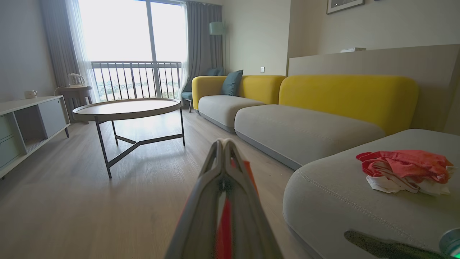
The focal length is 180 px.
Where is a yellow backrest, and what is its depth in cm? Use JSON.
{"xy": [374, 99], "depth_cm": 113.2}
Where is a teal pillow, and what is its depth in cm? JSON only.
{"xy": [230, 85], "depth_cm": 263.3}
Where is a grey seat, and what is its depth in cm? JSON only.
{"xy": [332, 204], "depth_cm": 50.4}
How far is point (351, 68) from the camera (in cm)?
147.2
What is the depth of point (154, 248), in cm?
71.1
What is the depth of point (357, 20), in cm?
164.9
